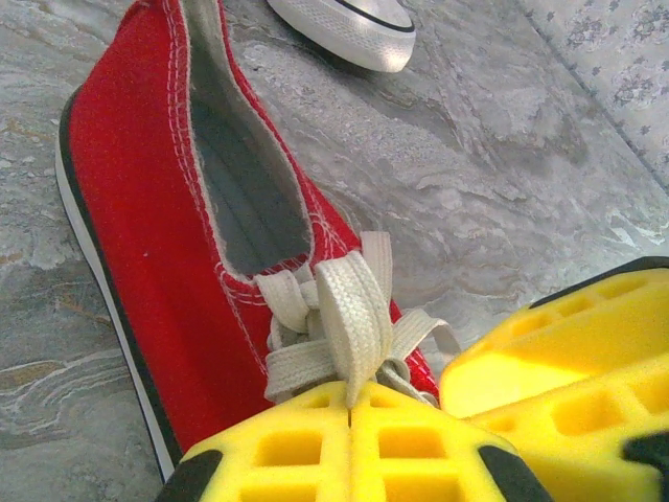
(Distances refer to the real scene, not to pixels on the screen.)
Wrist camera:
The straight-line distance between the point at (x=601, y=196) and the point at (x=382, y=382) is 40.8 cm.
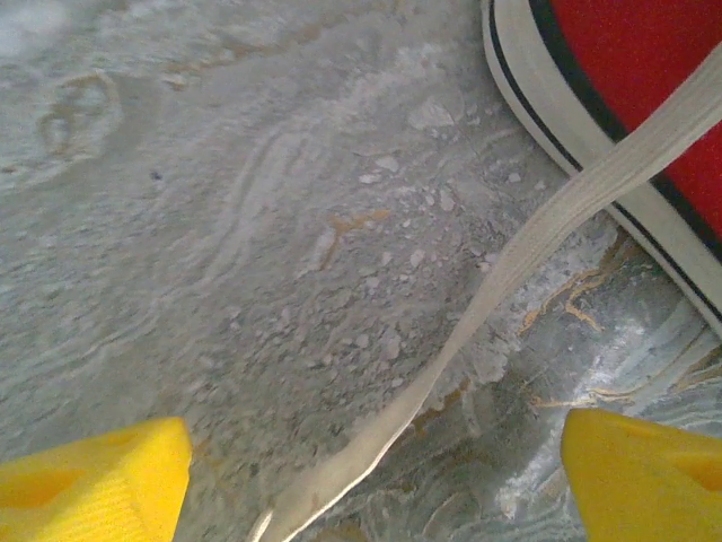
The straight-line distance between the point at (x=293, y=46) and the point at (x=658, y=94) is 7.9 cm.
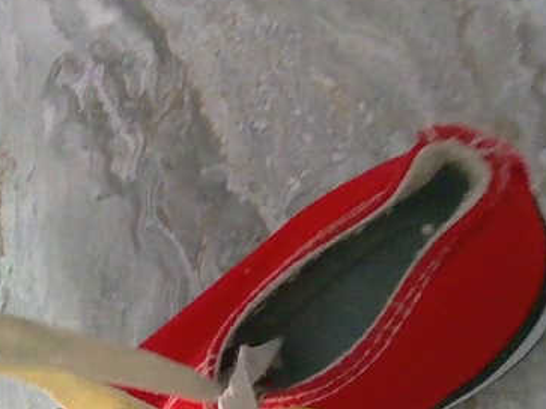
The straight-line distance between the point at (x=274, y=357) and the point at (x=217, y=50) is 15.8 cm.
